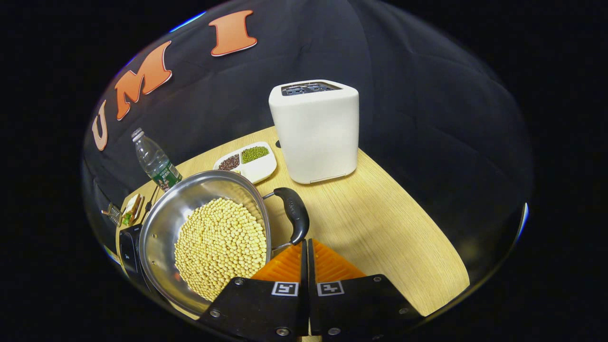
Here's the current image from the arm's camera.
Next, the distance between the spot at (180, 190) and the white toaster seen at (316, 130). 25.8 centimetres.
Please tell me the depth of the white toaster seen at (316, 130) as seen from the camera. 16.8 centimetres.
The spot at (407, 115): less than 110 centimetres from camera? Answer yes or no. Yes.
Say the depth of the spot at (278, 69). 38.6 centimetres.
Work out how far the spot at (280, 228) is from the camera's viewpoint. 19.2 centimetres.
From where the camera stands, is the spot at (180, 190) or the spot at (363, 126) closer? The spot at (180, 190).
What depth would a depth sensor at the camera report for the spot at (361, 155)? 27.7 centimetres.
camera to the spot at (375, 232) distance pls 16.2 centimetres.
